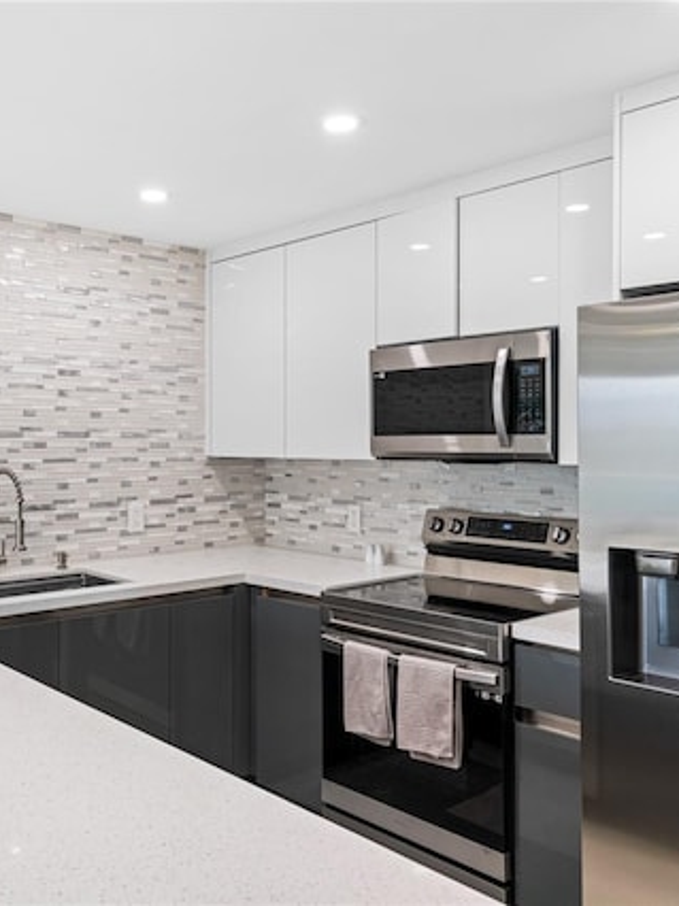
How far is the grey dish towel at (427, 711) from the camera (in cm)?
239.3
